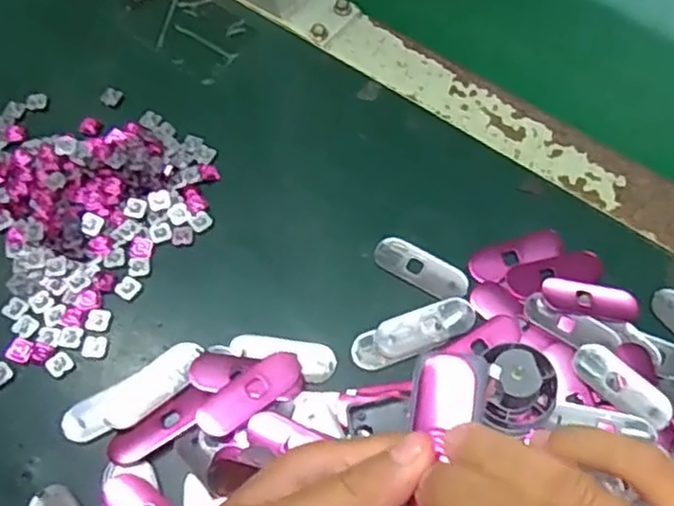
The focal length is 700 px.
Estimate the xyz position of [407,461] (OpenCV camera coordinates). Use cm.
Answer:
(2.1, 6.1, 20.3)

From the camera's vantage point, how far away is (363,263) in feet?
1.15

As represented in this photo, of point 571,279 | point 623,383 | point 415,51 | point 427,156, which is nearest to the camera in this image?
point 623,383

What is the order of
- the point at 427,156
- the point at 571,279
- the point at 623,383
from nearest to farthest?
the point at 623,383 < the point at 571,279 < the point at 427,156

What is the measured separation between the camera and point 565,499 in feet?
0.54

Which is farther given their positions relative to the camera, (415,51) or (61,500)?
(415,51)

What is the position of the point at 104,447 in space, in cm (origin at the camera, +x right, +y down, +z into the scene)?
(-10.0, 8.5, 31.5)

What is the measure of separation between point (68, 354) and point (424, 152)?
20.4 cm

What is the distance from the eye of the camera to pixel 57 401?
0.33 m

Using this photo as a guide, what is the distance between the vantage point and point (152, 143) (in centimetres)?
38.6

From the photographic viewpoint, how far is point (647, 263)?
342mm

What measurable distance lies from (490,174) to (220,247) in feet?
0.48

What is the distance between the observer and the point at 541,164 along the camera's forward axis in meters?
0.38

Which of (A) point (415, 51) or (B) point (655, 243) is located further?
(A) point (415, 51)

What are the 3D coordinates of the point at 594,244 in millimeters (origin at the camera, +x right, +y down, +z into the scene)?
(134, -4, 350)

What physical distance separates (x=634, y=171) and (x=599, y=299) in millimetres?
90

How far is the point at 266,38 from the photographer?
428mm

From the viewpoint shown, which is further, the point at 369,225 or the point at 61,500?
the point at 369,225

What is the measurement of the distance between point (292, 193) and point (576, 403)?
0.18 meters

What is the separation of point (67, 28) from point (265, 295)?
222mm

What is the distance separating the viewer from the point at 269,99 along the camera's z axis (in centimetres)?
40.2

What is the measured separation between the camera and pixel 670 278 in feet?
1.11

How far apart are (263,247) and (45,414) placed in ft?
0.40
